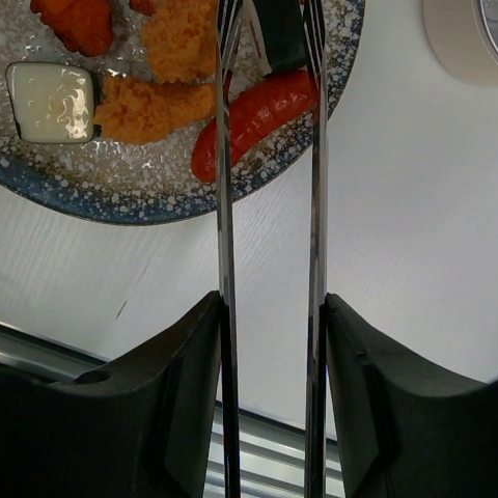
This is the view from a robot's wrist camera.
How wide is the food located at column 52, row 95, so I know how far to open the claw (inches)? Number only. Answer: 1.6
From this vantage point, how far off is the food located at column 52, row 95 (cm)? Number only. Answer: 21.7
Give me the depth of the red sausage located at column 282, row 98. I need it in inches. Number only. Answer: 9.3
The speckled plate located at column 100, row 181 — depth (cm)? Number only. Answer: 25.5
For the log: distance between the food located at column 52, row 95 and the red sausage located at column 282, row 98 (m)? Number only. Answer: 0.127
